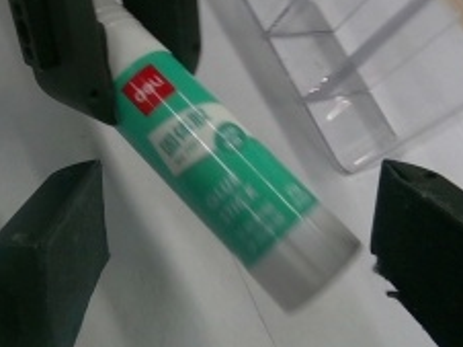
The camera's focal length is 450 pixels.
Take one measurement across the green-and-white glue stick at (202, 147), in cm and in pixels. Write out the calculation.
True size ≈ 2.3 cm
Edges: (168, 183), (233, 117)
Size in pixels = √((233 − 168)² + (183 − 117)²) = 93 px
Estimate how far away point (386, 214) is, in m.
0.095
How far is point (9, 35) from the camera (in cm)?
16.8
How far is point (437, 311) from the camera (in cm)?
7.9
